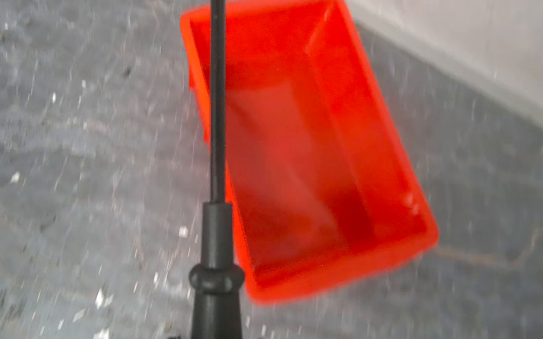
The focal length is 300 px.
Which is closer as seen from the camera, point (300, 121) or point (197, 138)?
point (197, 138)

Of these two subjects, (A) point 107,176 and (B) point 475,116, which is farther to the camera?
(B) point 475,116

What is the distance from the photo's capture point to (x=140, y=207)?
0.737 feet

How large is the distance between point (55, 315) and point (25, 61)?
194mm

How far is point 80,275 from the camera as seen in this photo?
0.661 ft

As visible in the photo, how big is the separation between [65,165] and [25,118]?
0.050 m

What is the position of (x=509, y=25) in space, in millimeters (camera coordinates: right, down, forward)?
(212, -122, 317)

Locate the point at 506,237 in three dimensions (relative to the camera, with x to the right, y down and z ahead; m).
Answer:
(0.206, 0.057, 0.308)

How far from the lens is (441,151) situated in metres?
0.315

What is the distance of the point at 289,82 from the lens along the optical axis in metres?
0.286

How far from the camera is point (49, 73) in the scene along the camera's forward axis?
0.231 m

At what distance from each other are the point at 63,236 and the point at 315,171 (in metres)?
0.206

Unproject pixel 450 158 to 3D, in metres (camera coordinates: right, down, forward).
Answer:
(0.163, -0.009, 0.316)

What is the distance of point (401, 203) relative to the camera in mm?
231

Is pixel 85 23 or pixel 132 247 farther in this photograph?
pixel 85 23

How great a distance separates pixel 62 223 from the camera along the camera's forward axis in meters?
0.206

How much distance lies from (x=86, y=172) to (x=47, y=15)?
0.464ft

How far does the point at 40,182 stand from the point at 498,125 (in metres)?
0.424

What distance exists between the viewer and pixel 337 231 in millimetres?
261

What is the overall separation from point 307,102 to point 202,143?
10.2 cm

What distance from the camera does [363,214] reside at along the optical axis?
27.0 cm

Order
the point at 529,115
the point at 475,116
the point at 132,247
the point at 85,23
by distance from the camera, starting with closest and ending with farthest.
1. the point at 132,247
2. the point at 85,23
3. the point at 475,116
4. the point at 529,115

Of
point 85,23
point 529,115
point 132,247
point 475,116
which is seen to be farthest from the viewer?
point 529,115
